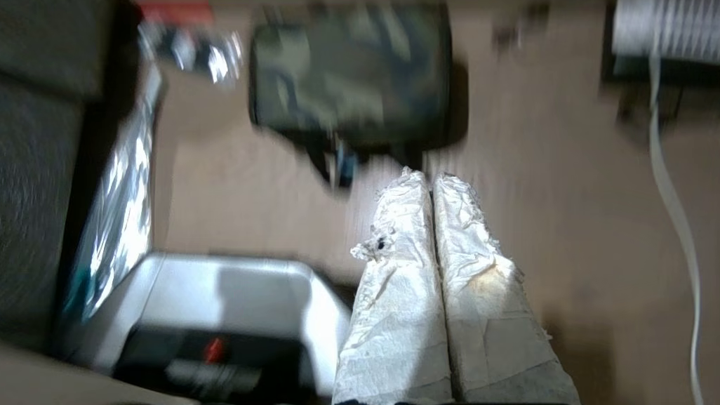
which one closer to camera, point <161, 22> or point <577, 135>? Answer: Point <577, 135> is closest.
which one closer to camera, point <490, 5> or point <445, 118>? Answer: Point <445, 118> is closest.
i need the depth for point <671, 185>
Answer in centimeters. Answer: Depth: 75.1 centimeters.
